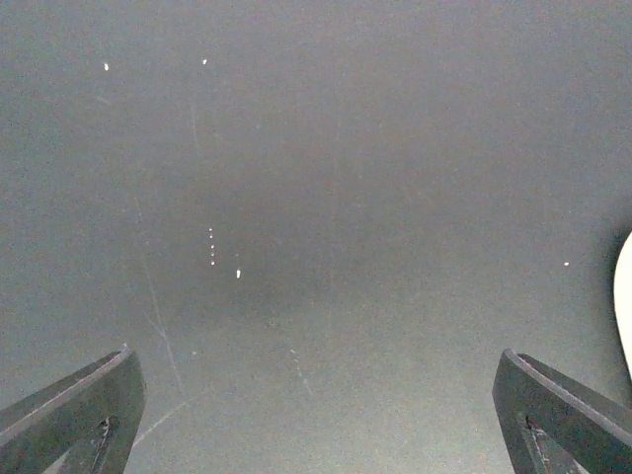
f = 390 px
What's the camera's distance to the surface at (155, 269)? Somewhere near 0.281 m.
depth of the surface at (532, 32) Its depth is about 0.400 m.
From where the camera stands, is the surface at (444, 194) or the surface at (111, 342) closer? The surface at (111, 342).
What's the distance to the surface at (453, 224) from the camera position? It's roughly 0.312 m from the lens.
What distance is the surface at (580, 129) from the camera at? I'd say 0.357 m.
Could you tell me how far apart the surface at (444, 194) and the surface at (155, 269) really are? I'd say 0.235 m.
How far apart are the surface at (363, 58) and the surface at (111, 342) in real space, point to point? ~0.324 m
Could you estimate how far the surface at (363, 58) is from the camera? It's about 0.370 m away.
